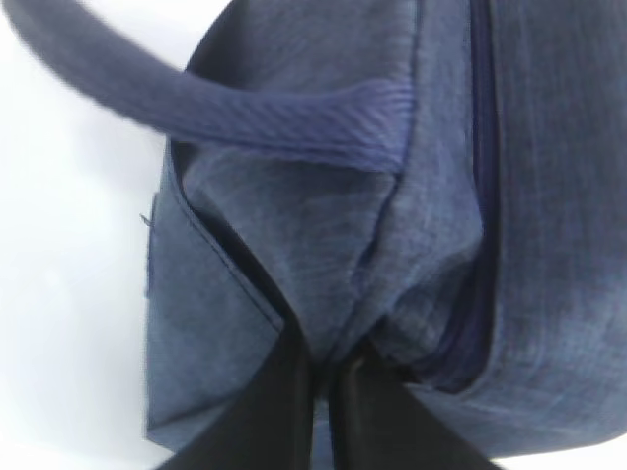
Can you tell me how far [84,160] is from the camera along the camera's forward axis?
240 millimetres

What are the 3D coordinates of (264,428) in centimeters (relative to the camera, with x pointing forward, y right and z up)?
(7.2, -0.7, -2.8)

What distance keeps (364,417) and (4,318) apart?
0.185m

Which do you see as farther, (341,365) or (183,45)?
(183,45)

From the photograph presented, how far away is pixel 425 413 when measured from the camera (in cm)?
7.7

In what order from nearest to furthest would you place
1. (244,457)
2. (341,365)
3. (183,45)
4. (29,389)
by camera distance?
(244,457) < (341,365) < (29,389) < (183,45)

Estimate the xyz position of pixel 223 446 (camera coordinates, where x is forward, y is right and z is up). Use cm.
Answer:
(6.7, -1.2, -2.9)

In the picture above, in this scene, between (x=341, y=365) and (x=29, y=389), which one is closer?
(x=341, y=365)

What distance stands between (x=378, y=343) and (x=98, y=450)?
0.154m

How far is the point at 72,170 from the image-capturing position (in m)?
0.236

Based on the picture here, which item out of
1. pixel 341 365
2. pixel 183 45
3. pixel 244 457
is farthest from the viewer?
pixel 183 45

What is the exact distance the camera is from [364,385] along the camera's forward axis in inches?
3.32

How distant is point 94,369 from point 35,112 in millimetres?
130

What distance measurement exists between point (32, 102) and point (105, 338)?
0.411 feet

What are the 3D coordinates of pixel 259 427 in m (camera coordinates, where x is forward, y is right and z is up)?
(0.072, -0.008, -0.028)

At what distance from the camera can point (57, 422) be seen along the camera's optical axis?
0.640 feet

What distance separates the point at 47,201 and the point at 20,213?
1.2cm

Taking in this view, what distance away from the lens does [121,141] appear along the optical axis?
0.825 feet

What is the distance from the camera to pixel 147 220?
0.238 meters

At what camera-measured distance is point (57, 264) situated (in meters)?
0.217

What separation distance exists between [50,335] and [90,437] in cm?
4.5

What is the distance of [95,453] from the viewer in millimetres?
195

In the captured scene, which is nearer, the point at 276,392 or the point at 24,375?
the point at 276,392
